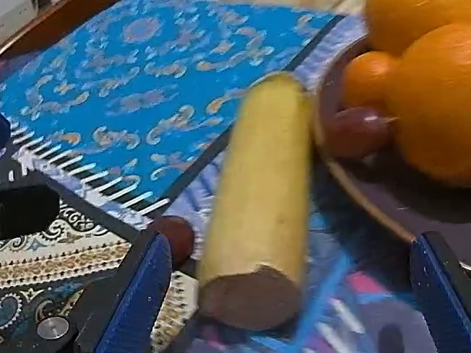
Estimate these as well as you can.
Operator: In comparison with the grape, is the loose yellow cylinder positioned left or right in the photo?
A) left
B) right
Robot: A
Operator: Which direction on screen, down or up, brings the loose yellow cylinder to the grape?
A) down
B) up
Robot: B
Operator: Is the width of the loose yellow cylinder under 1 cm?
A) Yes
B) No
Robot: B
